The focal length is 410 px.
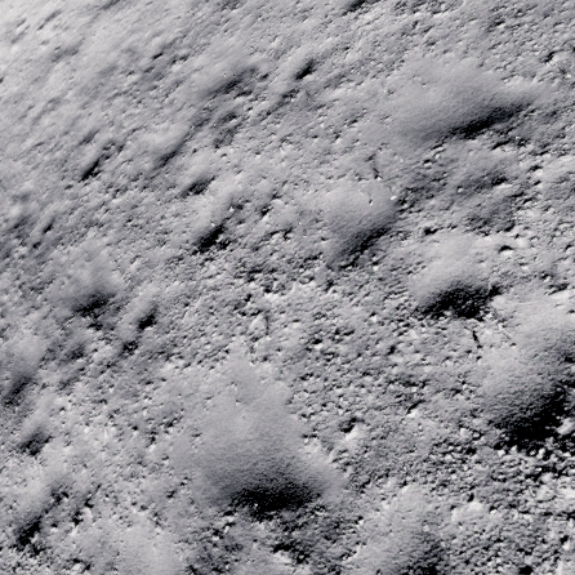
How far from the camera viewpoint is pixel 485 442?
3.14m

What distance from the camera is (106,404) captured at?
218 inches

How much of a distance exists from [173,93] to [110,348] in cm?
463

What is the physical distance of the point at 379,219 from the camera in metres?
4.23

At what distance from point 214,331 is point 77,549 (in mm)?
2695

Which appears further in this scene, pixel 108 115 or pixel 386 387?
pixel 108 115

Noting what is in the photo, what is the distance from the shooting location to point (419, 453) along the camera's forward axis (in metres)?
3.36

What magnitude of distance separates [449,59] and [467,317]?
3.10 m

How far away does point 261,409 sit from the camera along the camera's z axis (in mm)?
4286

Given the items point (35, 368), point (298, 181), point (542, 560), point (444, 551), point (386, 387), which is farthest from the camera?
point (35, 368)

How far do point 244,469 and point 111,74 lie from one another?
29.0ft

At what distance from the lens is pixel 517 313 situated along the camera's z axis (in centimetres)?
327

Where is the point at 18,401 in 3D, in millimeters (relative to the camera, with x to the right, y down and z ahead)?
(-3988, 1650, 6689)

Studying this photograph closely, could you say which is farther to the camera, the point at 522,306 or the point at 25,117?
the point at 25,117

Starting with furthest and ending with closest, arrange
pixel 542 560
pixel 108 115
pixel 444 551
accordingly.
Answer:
pixel 108 115, pixel 444 551, pixel 542 560

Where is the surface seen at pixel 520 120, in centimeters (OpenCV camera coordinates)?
(230, -165, 376)

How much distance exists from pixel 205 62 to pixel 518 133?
18.6 feet

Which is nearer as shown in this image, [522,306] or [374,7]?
[522,306]

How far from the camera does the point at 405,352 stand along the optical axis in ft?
12.1

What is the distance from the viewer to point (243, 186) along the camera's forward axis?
5.55 metres

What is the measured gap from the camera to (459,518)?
309 cm

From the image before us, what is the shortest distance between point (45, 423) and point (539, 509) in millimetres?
5927

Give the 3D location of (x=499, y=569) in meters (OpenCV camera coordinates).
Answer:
(1.41, 1.84, 2.88)
